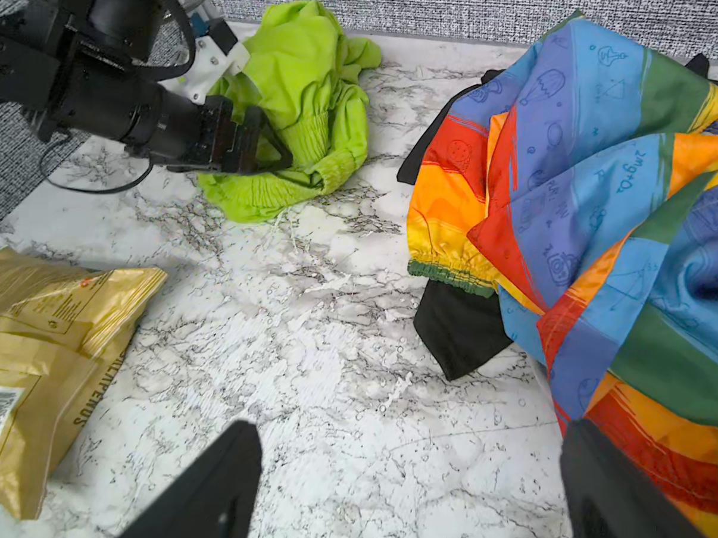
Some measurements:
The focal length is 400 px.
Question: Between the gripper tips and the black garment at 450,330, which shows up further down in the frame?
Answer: In the frame, the gripper tips appear further down.

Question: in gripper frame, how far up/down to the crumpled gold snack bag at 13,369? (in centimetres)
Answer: The up/down move of the end effector in its own frame that lines it up with the crumpled gold snack bag at 13,369 is 16.0 cm down.

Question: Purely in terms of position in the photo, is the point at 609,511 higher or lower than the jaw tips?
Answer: In the photo, the point at 609,511 appears lower than the jaw tips.

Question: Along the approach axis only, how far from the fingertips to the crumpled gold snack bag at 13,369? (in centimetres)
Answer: The forward distance from the fingertips along the approach axis to the crumpled gold snack bag at 13,369 is 17.7 cm.

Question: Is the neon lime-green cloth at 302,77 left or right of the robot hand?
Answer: Aligning the TCP with the neon lime-green cloth at 302,77 requires a shift to the left.

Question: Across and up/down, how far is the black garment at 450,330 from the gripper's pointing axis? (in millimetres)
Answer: Aligning the claw with the black garment at 450,330 in the gripper's own frame takes 36 mm to the right and 147 mm down.

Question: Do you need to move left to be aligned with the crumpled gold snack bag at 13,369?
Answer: Yes.

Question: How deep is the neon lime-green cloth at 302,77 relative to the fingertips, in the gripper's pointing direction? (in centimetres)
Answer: The approach-axis offset between the TCP and the neon lime-green cloth at 302,77 is 40.1 cm.

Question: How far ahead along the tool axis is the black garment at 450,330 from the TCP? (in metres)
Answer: The approach depth from the fingertips to the black garment at 450,330 is about 0.202 m.

